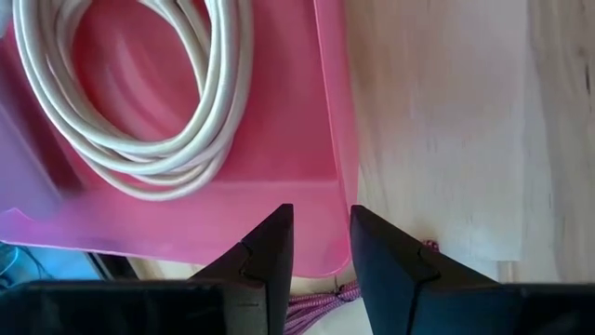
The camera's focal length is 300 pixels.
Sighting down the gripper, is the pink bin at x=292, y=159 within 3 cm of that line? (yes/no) yes
